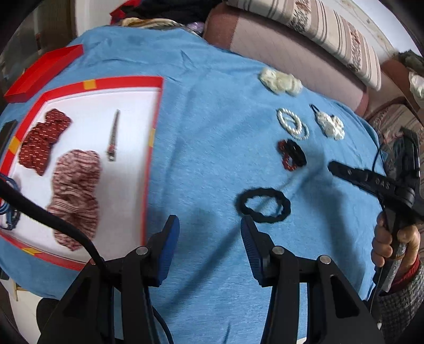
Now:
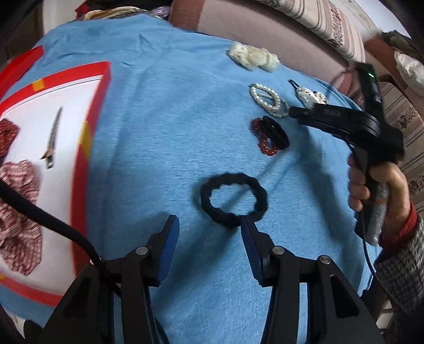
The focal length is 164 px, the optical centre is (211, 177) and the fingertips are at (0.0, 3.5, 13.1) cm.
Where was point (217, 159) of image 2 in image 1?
[252, 170]
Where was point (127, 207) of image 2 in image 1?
[184, 201]
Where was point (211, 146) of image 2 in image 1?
[247, 160]
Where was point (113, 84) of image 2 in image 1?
[164, 97]
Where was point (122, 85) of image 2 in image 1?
[173, 99]
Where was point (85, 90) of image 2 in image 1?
[141, 98]
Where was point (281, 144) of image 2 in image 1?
[299, 162]
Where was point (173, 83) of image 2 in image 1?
[216, 104]
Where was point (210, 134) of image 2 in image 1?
[246, 150]
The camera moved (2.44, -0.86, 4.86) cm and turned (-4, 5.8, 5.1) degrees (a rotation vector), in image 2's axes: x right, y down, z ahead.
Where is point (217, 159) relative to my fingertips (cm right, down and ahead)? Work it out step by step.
Same point in image 1: (252, 170)
Lens distortion: small
Corrected for the turn = (252, 170) rotated by (4, -5.8, -5.1) degrees = (234, 156)
Parallax in x = 234 - 217 = 17 px
Pixels from centre = 234 - 211 = 23 px
Depth = (focal length * move right - pixels from centre * move ahead) / parallax = (164 * 2.44 - 23 * 4.86) / 17 = (400.16 - 111.78) / 17 = 288.38 / 17 = 17.0 cm
Right of the camera = (x - centre x) * depth / focal length = (217 - 211) * 17.0 / 164 = 0.6 cm
Down from the camera = (y - centre y) * depth / focal length = (159 - 177) * 17.0 / 164 = -1.9 cm
Offset = (right, down, depth) - fingertips = (0.6, -1.9, 17.0) - (0.0, 3.5, 13.1) = (0.6, -5.4, 3.9) cm
Would closing now pinch that exact spot? no
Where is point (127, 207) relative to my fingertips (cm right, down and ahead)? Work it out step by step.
Same point in image 1: (184, 201)
Lens distortion: too large to triangulate
Estimated depth ≈ 12.1 cm
Right of the camera ≈ -6.9 cm
Down from the camera ≈ 2.5 cm
Offset = (right, down, depth) - fingertips = (-6.9, 2.5, 12.1) - (0.0, 3.5, 13.1) = (-6.9, -1.0, -1.0) cm
Would closing now pinch that exact spot? no
